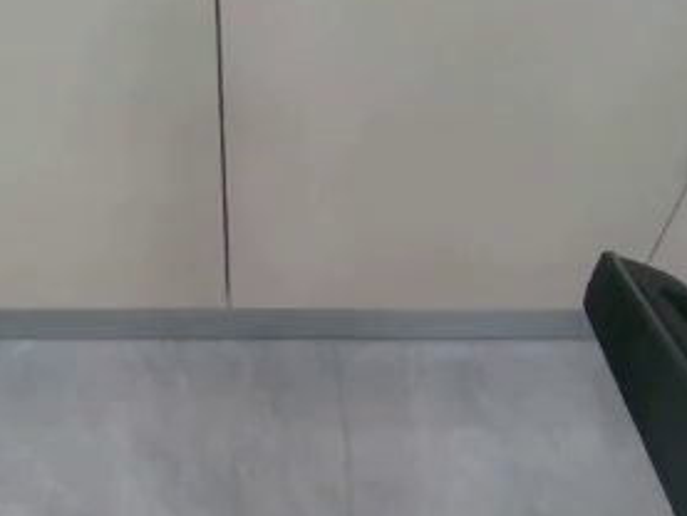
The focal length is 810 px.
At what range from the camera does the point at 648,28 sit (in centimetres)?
66.1

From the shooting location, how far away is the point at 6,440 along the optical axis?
86.0 centimetres

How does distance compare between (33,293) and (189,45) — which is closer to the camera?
(189,45)

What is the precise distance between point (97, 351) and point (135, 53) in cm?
44.9

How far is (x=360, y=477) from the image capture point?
86.6 cm

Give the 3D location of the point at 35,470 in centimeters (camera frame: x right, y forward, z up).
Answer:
(-33.6, 83.8, -23.2)

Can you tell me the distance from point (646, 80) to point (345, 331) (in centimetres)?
44.6

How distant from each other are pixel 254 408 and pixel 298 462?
0.089 m

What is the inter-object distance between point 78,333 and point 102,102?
1.293ft

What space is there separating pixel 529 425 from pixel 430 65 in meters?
0.453

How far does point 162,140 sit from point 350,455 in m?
0.407

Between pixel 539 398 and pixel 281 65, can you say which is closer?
pixel 281 65

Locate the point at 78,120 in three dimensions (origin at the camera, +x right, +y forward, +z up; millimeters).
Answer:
(-223, 668, 116)

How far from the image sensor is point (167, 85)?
25.71 inches

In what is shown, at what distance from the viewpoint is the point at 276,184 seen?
739mm

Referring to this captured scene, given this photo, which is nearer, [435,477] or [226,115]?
[226,115]

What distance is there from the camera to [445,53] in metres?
0.658

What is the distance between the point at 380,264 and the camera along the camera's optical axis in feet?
2.726

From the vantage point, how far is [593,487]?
88.0 centimetres

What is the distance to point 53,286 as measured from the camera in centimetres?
81.4

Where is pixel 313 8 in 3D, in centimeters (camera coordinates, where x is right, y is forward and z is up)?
(-2.4, 61.7, 18.4)
